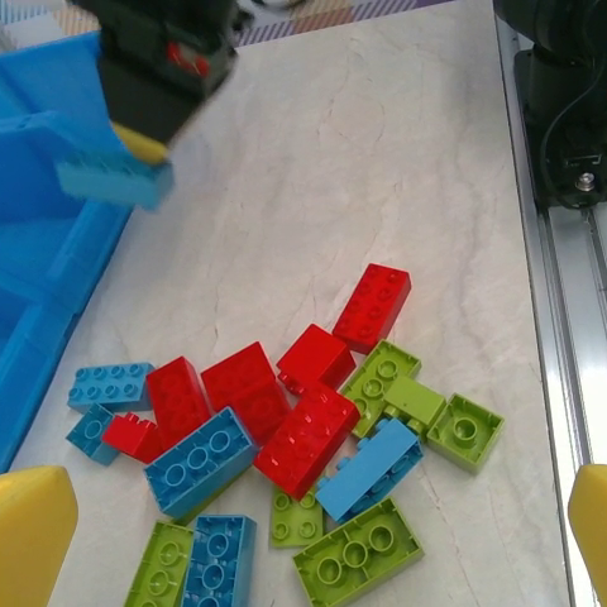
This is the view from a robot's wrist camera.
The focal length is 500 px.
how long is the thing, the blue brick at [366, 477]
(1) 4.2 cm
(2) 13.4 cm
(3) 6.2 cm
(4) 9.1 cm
3
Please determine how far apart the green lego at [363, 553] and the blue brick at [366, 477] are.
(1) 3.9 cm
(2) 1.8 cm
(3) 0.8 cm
1
